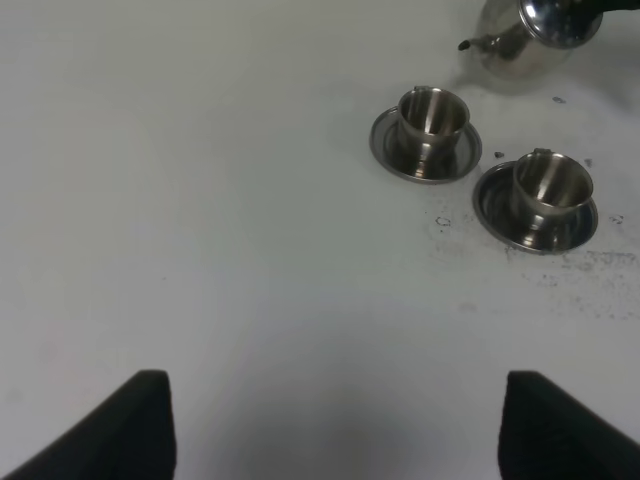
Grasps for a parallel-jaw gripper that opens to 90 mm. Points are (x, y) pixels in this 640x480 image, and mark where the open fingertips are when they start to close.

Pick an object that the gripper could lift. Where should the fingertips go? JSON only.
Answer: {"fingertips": [[375, 132], [472, 154]]}

